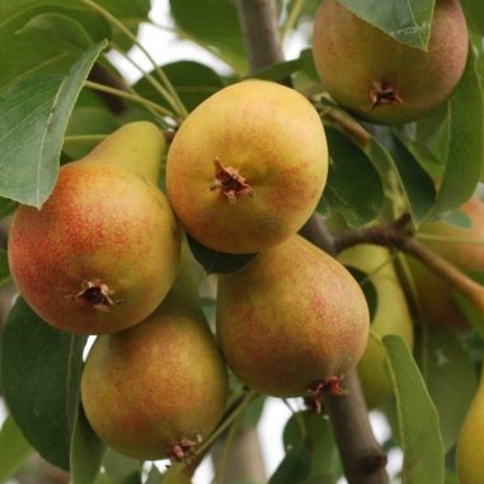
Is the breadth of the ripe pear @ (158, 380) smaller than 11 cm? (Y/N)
Y
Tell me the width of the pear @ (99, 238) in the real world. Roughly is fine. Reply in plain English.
6 cm, roughly.
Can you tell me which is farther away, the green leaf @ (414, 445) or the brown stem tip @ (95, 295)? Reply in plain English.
The green leaf is deeper.
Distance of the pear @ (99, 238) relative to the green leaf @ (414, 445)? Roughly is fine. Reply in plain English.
It comes to 18 cm.
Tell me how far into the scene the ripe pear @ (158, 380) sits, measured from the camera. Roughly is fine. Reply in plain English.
Maybe 75 cm.
